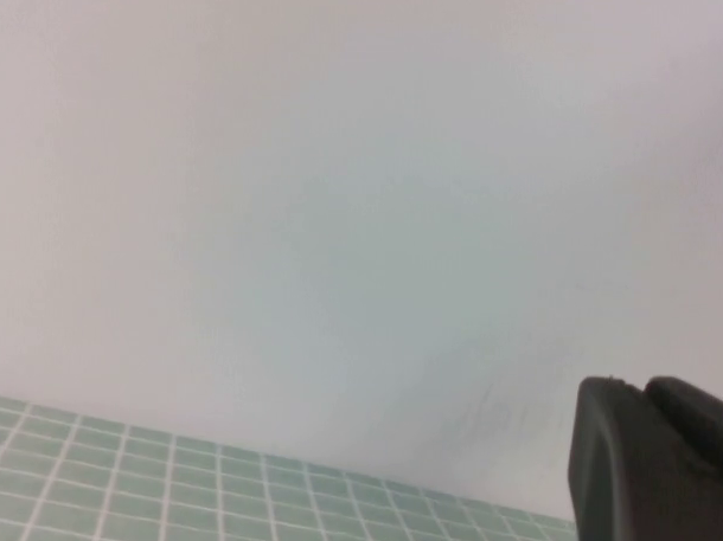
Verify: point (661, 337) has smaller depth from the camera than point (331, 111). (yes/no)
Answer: No.
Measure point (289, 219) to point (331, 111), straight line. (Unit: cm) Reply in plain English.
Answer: It's about 11.3 centimeters.
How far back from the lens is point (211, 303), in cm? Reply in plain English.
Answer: The camera is 72.8 centimeters from point (211, 303).
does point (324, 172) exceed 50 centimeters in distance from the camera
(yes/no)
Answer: Yes.
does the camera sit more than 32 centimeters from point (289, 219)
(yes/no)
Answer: Yes.
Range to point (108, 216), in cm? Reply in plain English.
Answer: I'd estimate 68.8 centimeters.
